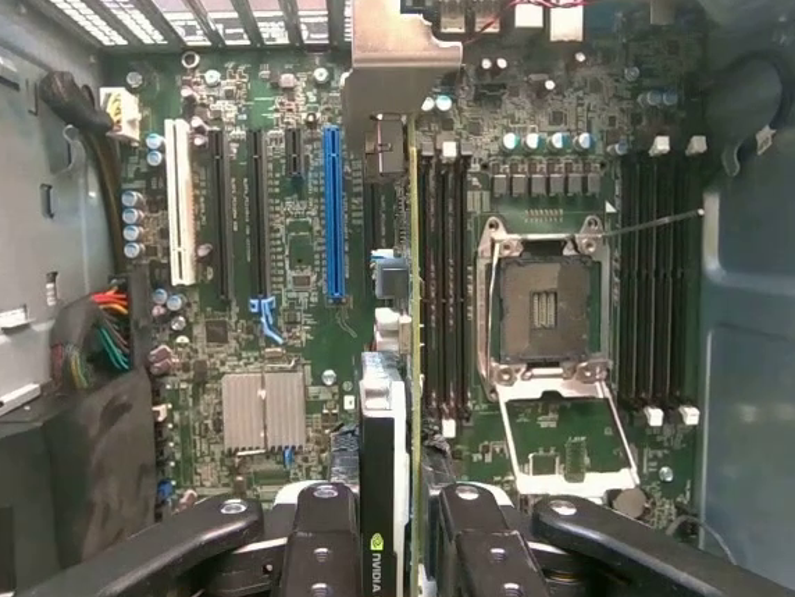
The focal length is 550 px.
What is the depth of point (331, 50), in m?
0.295
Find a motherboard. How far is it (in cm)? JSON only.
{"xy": [264, 234], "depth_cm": 29.4}
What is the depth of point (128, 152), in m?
0.295
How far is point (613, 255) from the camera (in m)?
0.307
